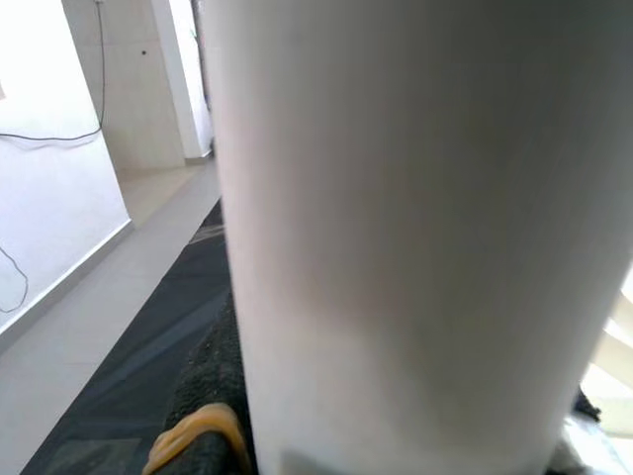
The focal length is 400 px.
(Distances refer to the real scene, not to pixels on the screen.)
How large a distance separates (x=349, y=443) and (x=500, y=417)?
0.02m

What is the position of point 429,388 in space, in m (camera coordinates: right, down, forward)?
(0.015, 0.022, 0.056)

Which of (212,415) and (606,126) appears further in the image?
(212,415)

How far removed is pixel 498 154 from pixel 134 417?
0.35 meters

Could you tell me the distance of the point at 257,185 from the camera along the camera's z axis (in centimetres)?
5.2

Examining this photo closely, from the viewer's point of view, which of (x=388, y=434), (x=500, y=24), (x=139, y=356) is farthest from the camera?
(x=139, y=356)

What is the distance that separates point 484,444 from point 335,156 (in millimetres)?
50

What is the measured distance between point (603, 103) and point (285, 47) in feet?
0.11

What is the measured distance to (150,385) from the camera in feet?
1.13

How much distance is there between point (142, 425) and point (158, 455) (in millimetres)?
295

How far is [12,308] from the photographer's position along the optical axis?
1.42 metres

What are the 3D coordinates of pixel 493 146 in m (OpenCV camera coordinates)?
(0.019, -0.009, 0.043)

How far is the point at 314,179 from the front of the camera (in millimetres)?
48

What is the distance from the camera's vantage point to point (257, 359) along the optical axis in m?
0.06

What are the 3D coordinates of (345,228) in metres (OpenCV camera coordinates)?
(0.003, -0.001, 0.049)

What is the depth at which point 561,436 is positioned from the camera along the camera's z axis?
0.215 ft

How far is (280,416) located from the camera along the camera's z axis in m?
0.07

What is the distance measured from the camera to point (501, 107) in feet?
0.14

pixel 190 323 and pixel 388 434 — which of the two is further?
pixel 190 323

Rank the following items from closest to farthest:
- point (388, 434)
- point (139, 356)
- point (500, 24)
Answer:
1. point (500, 24)
2. point (388, 434)
3. point (139, 356)

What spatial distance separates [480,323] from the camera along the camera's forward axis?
0.169 feet

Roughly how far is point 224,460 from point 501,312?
0.05 meters

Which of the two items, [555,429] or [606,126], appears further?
[555,429]
